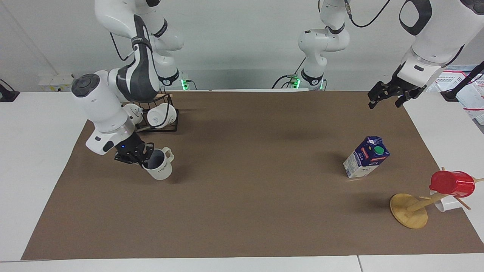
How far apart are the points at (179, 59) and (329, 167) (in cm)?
139.3
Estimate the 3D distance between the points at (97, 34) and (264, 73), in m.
1.249
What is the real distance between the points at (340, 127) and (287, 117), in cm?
25.1
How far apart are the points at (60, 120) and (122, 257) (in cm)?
74.3
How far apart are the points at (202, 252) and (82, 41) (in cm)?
166.8
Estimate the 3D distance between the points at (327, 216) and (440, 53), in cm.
60.9
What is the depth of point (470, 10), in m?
0.458
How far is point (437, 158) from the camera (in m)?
1.027
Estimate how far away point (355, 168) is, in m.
0.910
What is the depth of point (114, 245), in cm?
79.2
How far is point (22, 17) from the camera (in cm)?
148.0
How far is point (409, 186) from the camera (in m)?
0.946
